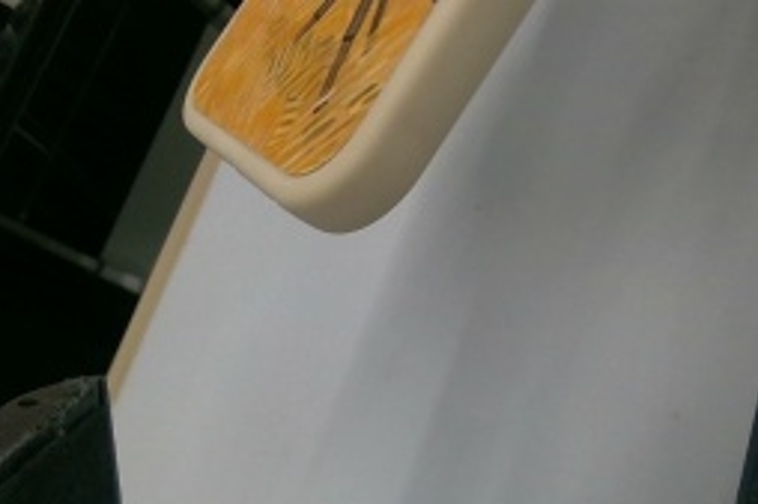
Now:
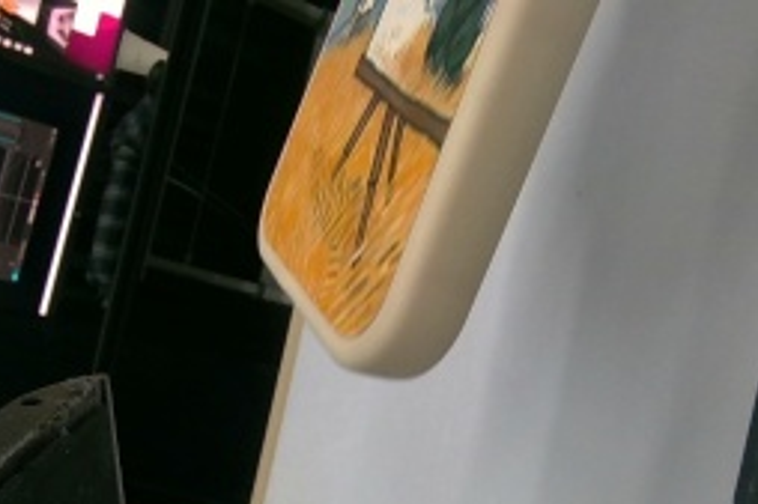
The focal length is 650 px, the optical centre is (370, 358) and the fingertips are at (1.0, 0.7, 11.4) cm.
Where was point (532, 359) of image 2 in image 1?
[403, 343]
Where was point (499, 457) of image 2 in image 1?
[359, 436]
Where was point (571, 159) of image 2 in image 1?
[470, 165]
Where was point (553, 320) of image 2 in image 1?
[429, 308]
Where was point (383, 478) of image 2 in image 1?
[228, 455]
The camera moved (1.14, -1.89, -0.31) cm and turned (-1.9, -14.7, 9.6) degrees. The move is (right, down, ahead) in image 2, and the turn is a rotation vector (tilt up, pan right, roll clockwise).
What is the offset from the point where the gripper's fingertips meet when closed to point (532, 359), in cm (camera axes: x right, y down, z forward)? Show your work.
Match in image 1: (403, 343)
Lens distortion: small
With the camera's turn undone = (403, 343) rotated by (1.9, 14.7, -9.6) degrees = (571, 300)
Parallax in y = 300 − 359 = -59 px
Pixels from centre = 300 − 358 = -58 px
Depth = (focal length × move down − pixels from centre × move ahead) ÷ parallax = (650 × (-1.89) − (-58) × (-0.31)) ÷ (-59) = (-1228.5 − 17.98) ÷ (-59) = -1246.48 ÷ (-59) = 21.1 cm
Right of the camera = (x − centre x) × depth ÷ focal length = (532 − 370) × 21.1 ÷ 650 = 5.3 cm
Down from the camera = (y − centre y) × depth ÷ focal length = (359 − 358) × 21.1 ÷ 650 = 0.0 cm
Offset = (right, down, depth) − fingertips = (5.3, 0.0, 21.1) − (1.0, 0.7, 11.4) = (4.3, -0.7, 9.7) cm
If I closed now, would that point be between the fingertips? no
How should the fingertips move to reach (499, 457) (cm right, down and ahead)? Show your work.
Match in image 1: (359, 436)
Lens distortion: small
With the camera's turn undone = (359, 436) rotated by (1.9, 14.7, -9.6) degrees = (540, 403)
Parallax in y = 403 − 457 = -54 px
Pixels from centre = 403 − 358 = 45 px
Depth = (focal length × move down − pixels from centre × move ahead) ÷ parallax = (650 × (-1.89) − 45 × (-0.31)) ÷ (-54) = (-1228.5 − (-13.95)) ÷ (-54) = -1214.55 ÷ (-54) = 22.5 cm
Right of the camera = (x − centre x) × depth ÷ focal length = (499 − 370) × 22.5 ÷ 650 = 4.5 cm
Down from the camera = (y − centre y) × depth ÷ focal length = (457 − 358) × 22.5 ÷ 650 = 3.4 cm
Offset = (right, down, depth) − fingertips = (4.5, 3.4, 22.5) − (1.0, 0.7, 11.4) = (3.5, 2.7, 11.1) cm
If I closed now, would that point be between the fingertips? no
